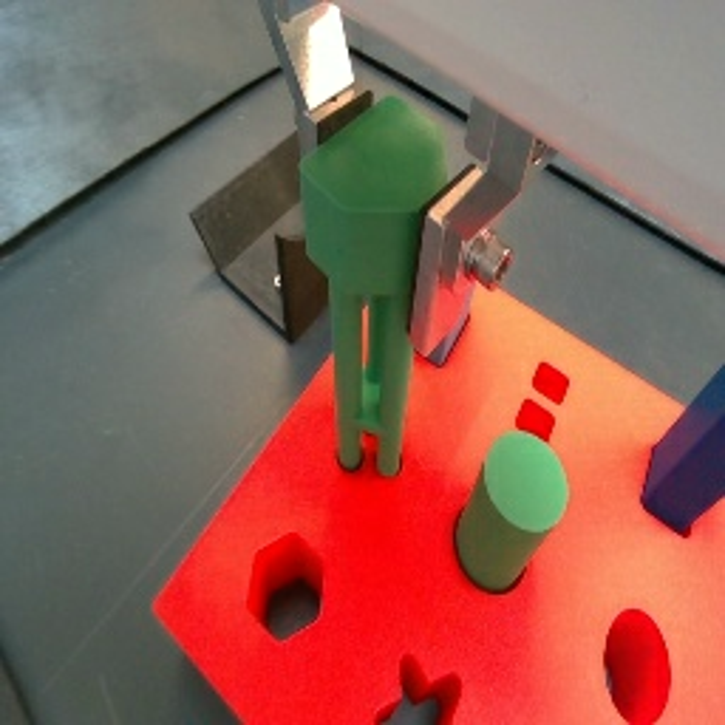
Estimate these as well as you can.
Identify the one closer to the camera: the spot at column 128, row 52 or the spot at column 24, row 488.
spot at column 24, row 488
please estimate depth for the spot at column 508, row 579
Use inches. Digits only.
7.6
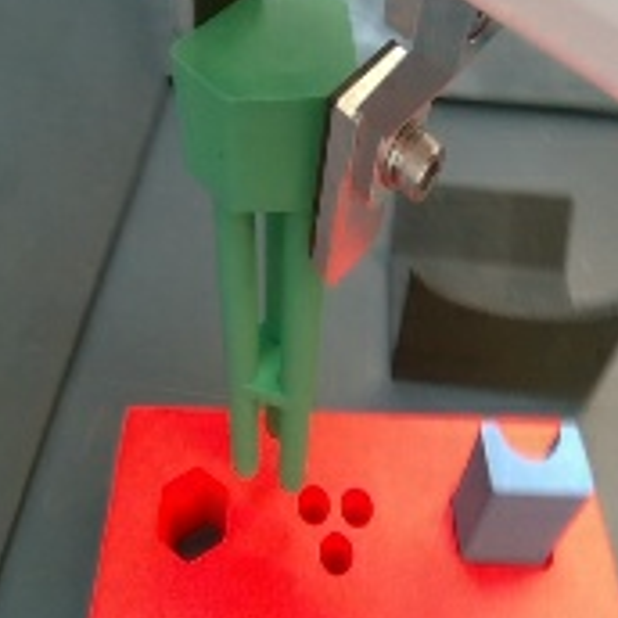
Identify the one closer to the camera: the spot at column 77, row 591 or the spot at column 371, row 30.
spot at column 77, row 591
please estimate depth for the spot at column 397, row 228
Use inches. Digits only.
16.1
